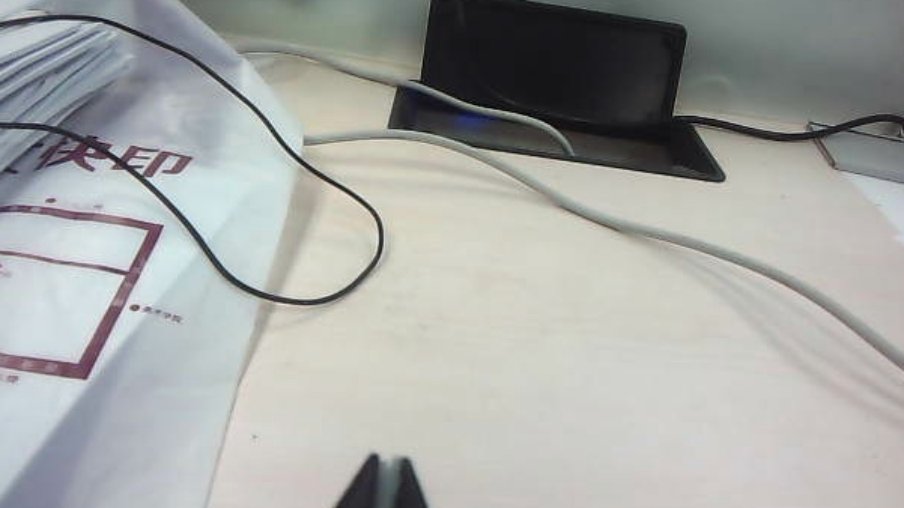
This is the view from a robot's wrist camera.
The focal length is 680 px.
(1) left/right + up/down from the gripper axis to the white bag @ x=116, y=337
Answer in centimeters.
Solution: Left: 12.6cm, down: 10.1cm
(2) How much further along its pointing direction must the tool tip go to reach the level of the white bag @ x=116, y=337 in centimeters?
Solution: Approx. 14.4cm
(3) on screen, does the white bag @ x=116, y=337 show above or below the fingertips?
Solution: Above
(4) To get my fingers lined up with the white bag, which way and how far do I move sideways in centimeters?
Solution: Left: 12.6cm
